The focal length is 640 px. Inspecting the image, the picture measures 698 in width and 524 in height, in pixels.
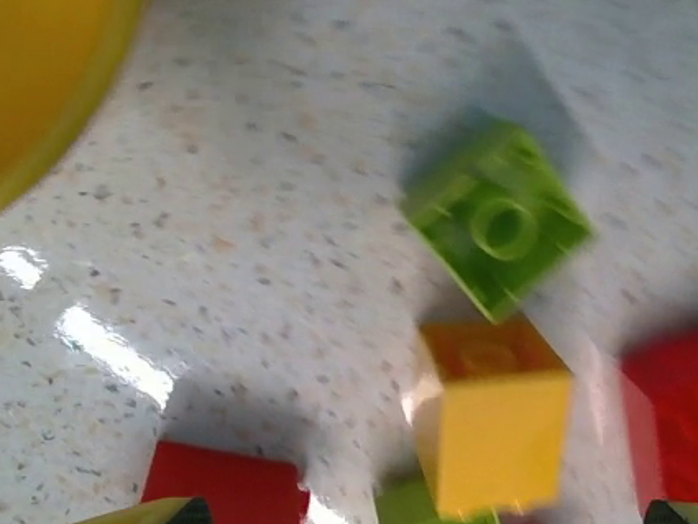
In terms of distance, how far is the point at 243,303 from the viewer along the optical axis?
0.531ft

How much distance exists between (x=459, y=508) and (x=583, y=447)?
0.059 metres

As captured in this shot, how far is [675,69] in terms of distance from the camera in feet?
0.499

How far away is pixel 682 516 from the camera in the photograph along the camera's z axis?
0.247 ft

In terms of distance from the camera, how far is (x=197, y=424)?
0.173 meters

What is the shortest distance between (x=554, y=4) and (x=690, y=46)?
0.038 m

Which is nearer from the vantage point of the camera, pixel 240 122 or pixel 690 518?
pixel 690 518

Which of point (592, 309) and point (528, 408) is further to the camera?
point (592, 309)

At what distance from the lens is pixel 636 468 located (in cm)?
18.9

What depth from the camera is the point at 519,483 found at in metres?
0.152

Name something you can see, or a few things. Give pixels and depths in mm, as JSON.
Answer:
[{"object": "legos", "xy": [491, 439], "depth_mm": 146}, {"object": "tabletop", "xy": [304, 102], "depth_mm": 147}]

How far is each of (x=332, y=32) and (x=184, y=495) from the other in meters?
0.113

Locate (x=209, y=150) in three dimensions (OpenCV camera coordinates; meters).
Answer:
(-0.031, -0.025, 0.148)

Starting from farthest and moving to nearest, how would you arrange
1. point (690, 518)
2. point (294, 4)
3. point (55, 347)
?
point (55, 347), point (294, 4), point (690, 518)

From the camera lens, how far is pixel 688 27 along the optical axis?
149 millimetres

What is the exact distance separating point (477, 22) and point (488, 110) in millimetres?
20

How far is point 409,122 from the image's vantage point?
0.151 meters

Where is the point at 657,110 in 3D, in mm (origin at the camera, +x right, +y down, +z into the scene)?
(78, -38, 155)
